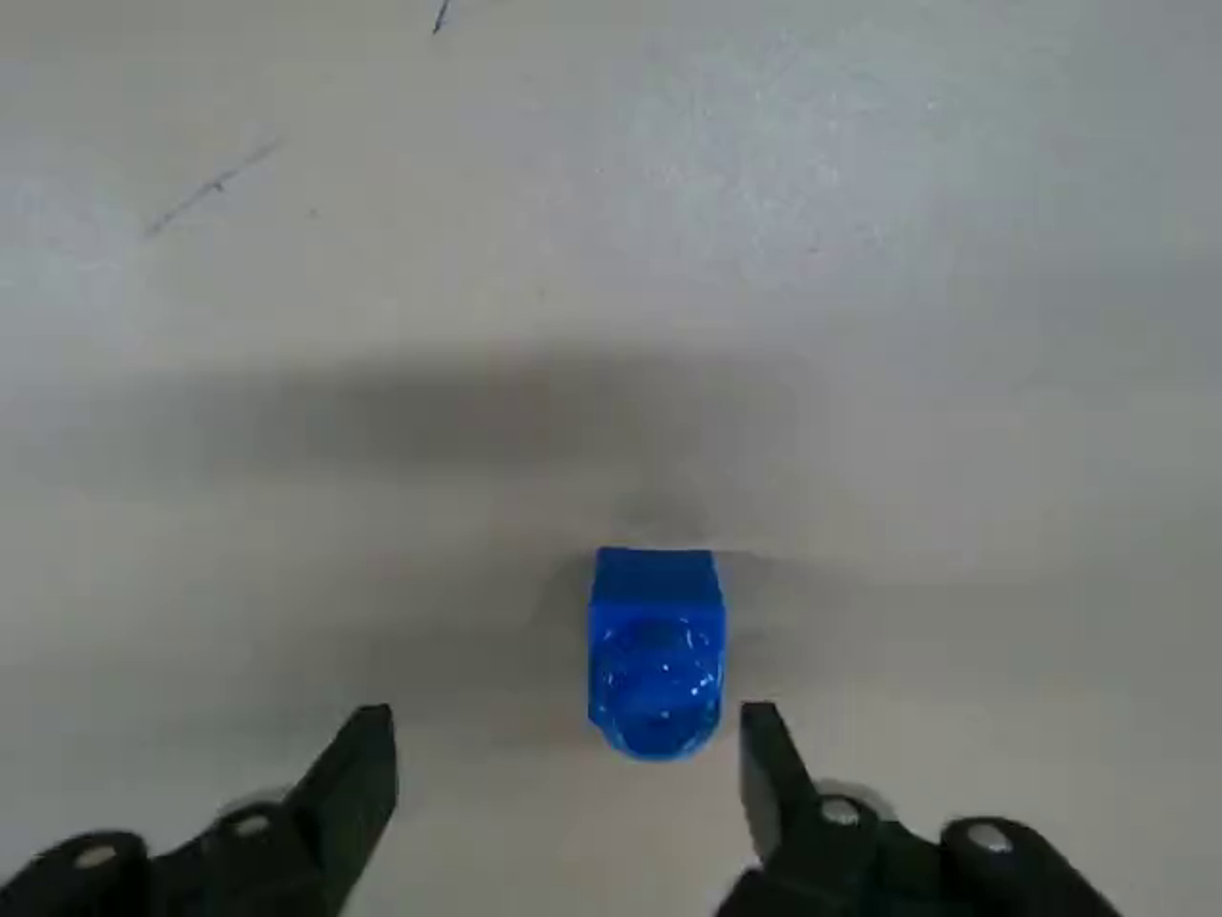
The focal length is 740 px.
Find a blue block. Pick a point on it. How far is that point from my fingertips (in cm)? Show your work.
Where the fingertips would meet: at (573, 720), depth: about 15.6 cm
Blue block: at (653, 652), depth: about 15.7 cm
Ahead = object depth - fingertip depth = 15.7 - 15.6 = 0.1 cm
Right of the fingertips: about 1.7 cm
Down from the fingertips: about -1.4 cm
Distance = sqrt(ahead^2 + right^2 + down^2) = sqrt(0.1^2 + 1.7^2 + (-1.4)^2) = 2.2 cm
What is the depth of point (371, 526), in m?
0.199
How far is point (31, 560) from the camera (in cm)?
20.4
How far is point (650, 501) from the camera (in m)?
0.195
